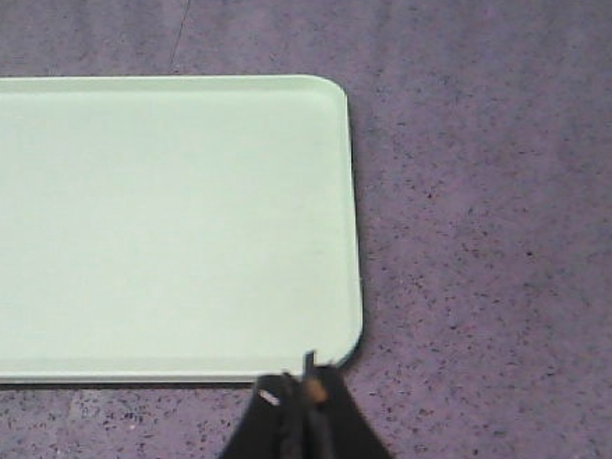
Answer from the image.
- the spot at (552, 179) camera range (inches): 17.0
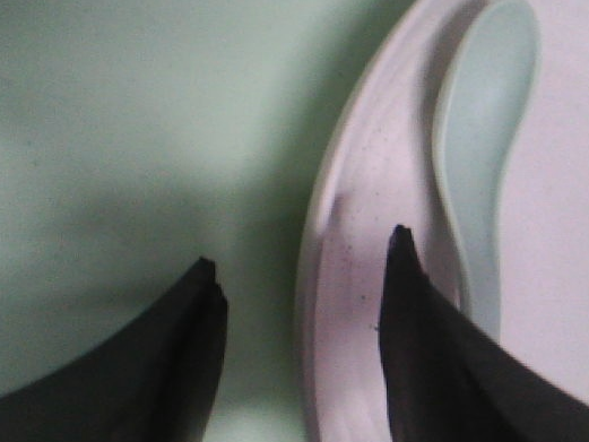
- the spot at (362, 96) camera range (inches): 5.3
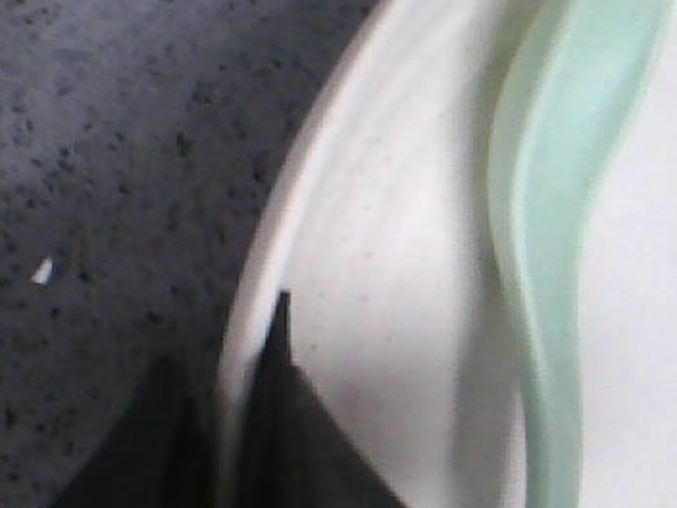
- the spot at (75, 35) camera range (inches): 6.4
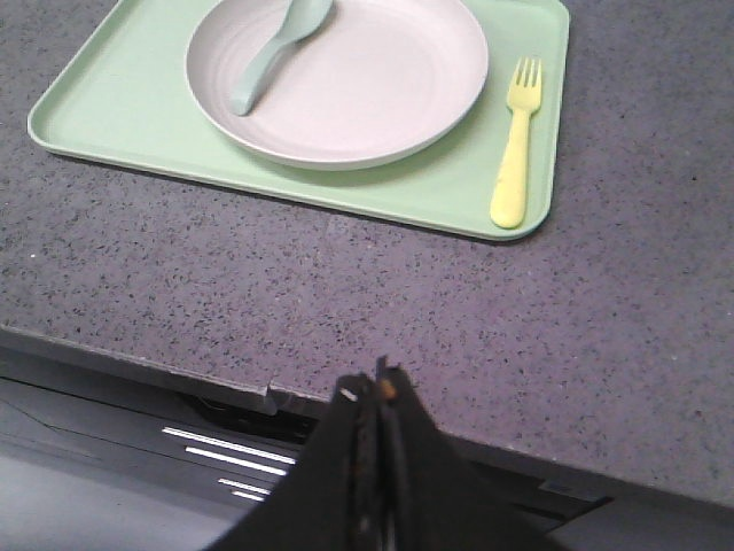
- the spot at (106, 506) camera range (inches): 45.2
